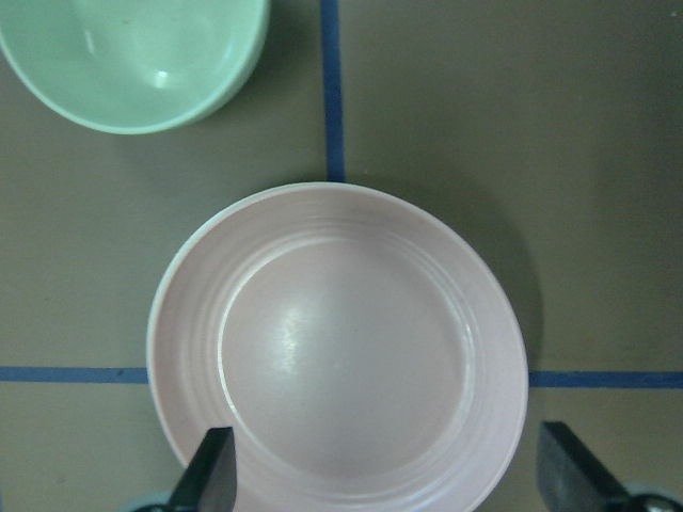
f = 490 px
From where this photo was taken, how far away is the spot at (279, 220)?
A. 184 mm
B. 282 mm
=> B. 282 mm
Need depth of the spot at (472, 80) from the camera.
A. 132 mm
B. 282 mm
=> B. 282 mm
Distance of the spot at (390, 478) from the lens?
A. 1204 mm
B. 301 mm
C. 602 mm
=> B. 301 mm
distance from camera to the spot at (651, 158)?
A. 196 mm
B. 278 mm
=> B. 278 mm
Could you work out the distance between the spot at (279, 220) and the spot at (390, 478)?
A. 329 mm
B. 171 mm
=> B. 171 mm
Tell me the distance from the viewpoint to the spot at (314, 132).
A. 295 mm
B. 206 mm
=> A. 295 mm
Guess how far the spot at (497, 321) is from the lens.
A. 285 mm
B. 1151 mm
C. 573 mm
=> A. 285 mm
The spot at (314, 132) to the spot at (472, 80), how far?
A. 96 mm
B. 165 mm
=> A. 96 mm
